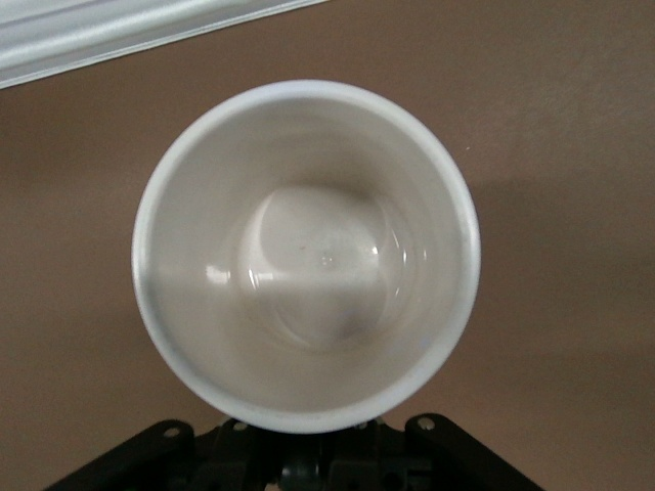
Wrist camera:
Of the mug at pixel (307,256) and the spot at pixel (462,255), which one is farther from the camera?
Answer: The mug at pixel (307,256)
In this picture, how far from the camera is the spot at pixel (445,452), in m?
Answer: 0.101m
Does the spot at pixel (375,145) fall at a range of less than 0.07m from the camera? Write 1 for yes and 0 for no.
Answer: 0
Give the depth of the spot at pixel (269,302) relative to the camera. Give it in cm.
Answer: 18.9cm
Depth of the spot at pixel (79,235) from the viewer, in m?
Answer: 0.289m
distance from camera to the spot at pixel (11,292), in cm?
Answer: 30.2cm
